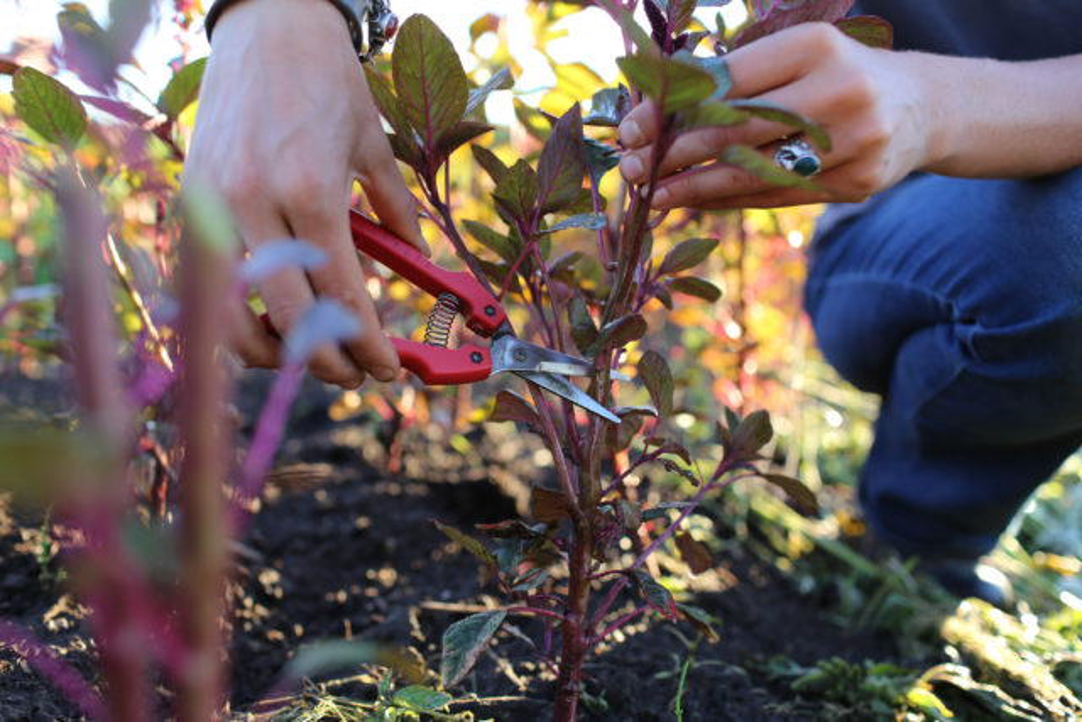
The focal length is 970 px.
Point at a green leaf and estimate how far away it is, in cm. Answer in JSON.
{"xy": [428, 80], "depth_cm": 41.7}
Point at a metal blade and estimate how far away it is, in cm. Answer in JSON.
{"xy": [540, 359], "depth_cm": 45.9}
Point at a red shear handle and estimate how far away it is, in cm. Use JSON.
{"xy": [428, 274], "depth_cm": 47.0}
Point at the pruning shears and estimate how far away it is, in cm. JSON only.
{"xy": [479, 320], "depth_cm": 48.0}
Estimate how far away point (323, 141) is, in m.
0.398
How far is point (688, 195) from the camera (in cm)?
45.0
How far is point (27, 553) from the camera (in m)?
0.593
